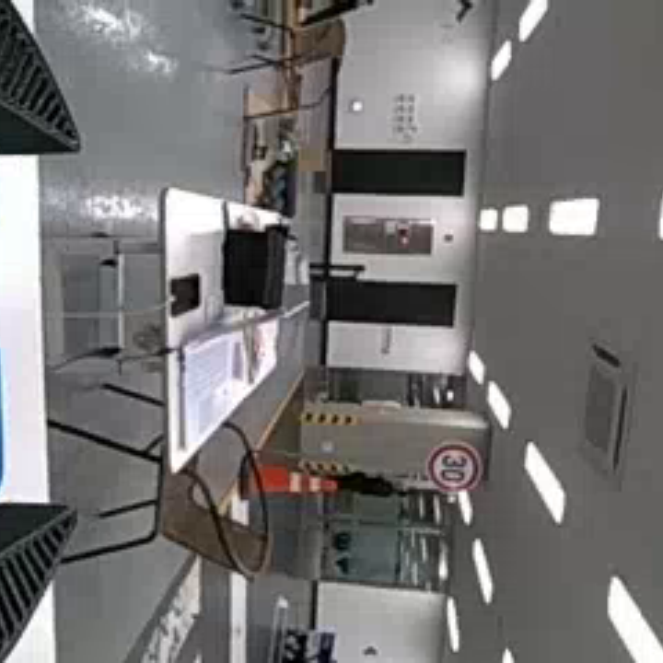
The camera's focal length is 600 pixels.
The round red-ringed sign — how wide is it in reality?
=> Roughly 1.3 feet
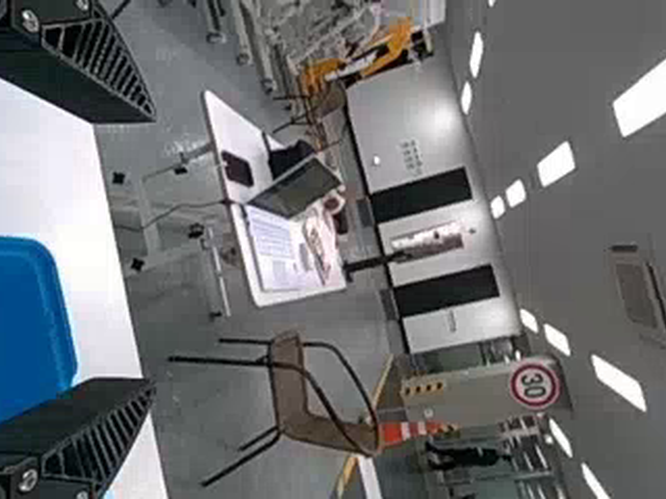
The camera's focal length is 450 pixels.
The round sign at (x=533, y=379) — how wide is it in reality?
=> Roughly 1.5 feet
